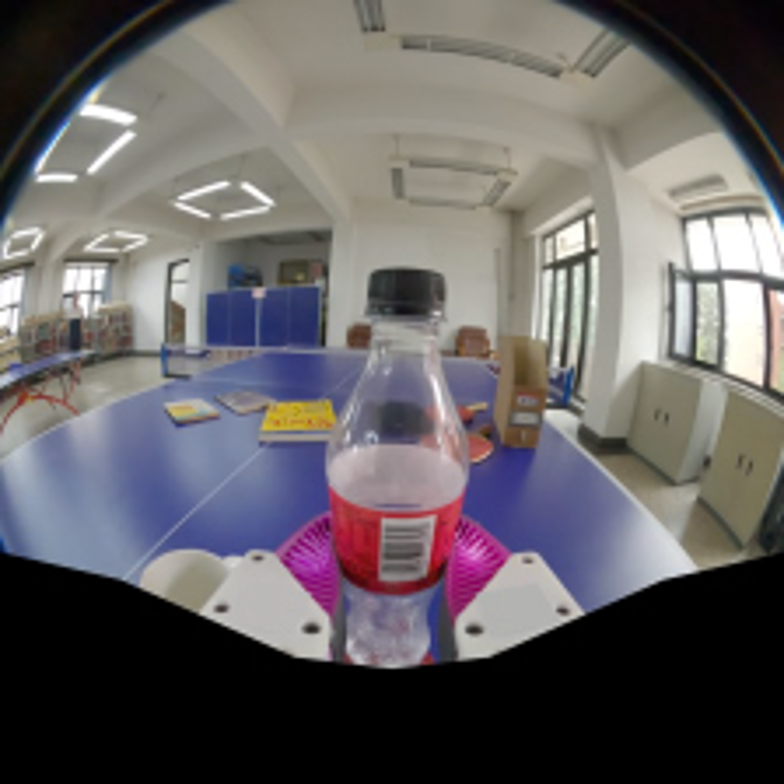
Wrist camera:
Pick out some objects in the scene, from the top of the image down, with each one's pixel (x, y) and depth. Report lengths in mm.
cardboard box: [523, 386]; 668 mm
magazine: [246, 400]; 900 mm
yellow book: [309, 418]; 751 mm
red table tennis paddle: [481, 446]; 651 mm
white cup: [187, 579]; 172 mm

